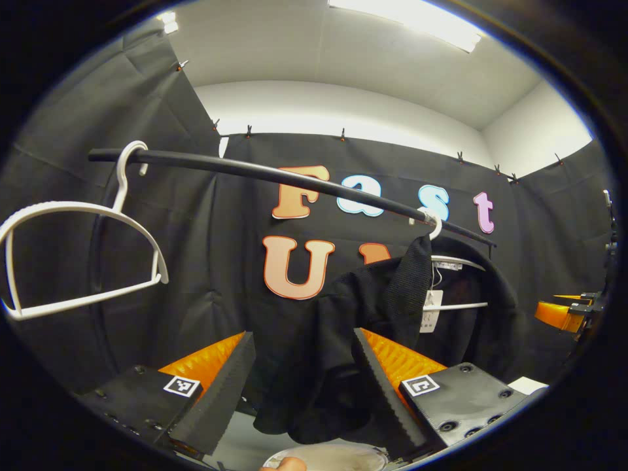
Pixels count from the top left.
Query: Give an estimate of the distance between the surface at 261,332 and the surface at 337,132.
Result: 1505 mm
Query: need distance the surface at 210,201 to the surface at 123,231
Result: 652 mm
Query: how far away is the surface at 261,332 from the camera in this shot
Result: 943 mm
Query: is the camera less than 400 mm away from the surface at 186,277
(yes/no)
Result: no
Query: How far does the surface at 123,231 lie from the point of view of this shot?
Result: 429 mm
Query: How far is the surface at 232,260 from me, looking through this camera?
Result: 1041 mm
